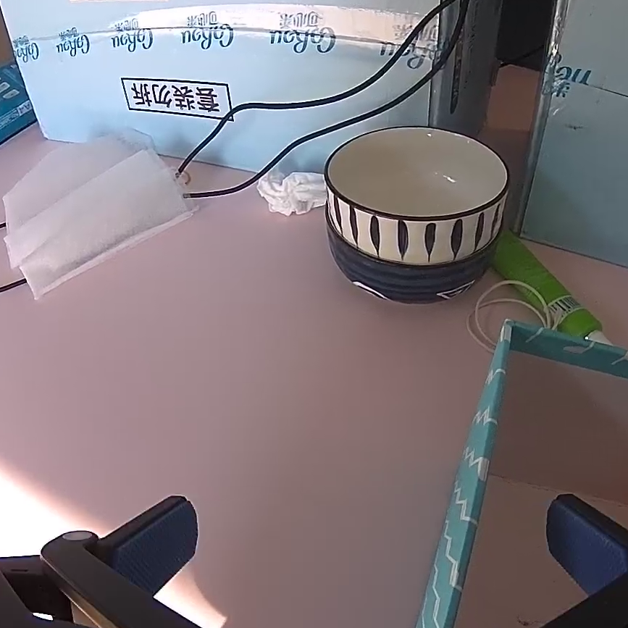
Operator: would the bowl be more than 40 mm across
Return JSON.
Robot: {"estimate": true}
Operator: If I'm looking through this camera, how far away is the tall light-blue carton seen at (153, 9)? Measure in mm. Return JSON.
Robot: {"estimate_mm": 316}
